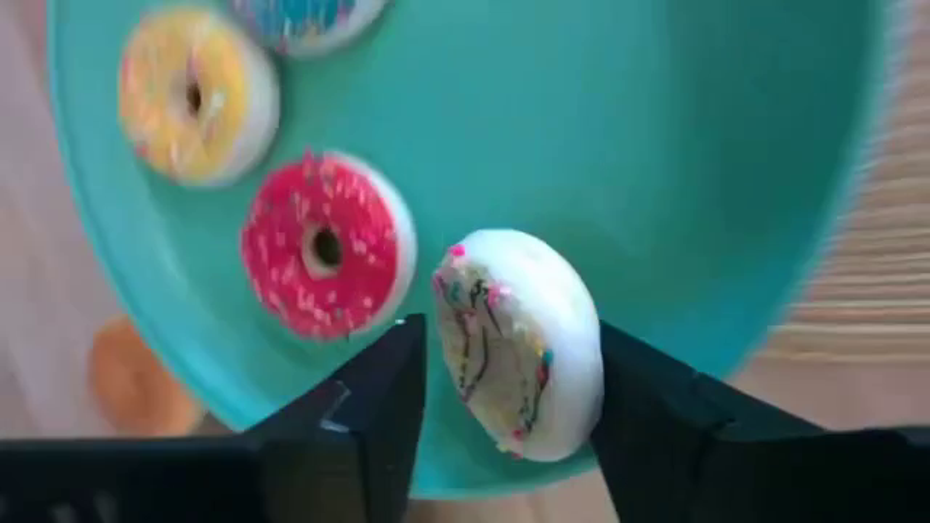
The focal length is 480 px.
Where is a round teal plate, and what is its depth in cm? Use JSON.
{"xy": [683, 173], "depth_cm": 10.5}
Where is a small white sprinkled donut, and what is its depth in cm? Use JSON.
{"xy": [519, 342], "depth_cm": 8.5}
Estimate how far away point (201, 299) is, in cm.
15.4
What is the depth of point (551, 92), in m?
0.12
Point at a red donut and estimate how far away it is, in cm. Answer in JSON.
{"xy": [323, 249], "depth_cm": 12.8}
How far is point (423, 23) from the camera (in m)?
0.12
